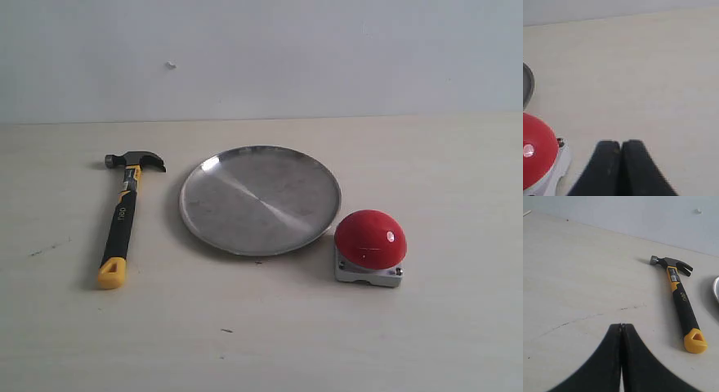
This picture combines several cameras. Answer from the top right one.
How far apart, point to point, are the spot at (599, 150) and the spot at (572, 32)? Give it in cm. Return JSON. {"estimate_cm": 54.4}
How far away from the viewer does the spot at (599, 150) sit? Give it in cm. Return JSON. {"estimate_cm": 10.9}
What's the z-distance of the spot at (540, 21) from the camera? Give it in cm. Return JSON. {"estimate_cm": 67.4}
Depth estimate for the spot at (626, 186), please. Give it in cm. Return JSON. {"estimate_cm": 9.7}
Length of the straight line joining the spot at (626, 186) and the spot at (616, 31)? Give it in cm. Return JSON. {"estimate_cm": 53.2}
